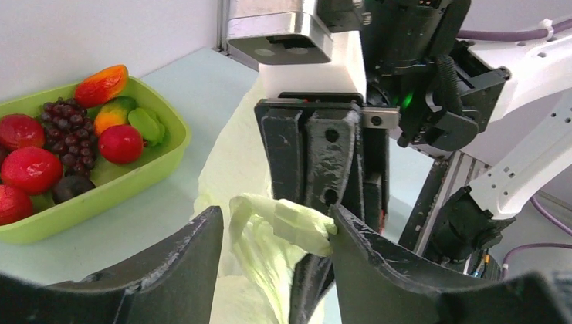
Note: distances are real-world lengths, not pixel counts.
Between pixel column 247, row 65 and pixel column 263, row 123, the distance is eighty-three centimetres.
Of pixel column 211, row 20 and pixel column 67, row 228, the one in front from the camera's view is pixel column 67, row 228.
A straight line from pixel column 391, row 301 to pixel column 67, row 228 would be fifty-eight centimetres long.
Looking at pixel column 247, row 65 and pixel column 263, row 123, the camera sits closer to pixel column 263, row 123.
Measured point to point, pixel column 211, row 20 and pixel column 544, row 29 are eighty-four centimetres apart.
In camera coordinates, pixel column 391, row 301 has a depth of seven centimetres.
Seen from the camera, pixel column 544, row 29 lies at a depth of twenty-eight centimetres.
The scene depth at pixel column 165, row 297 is seven centimetres.
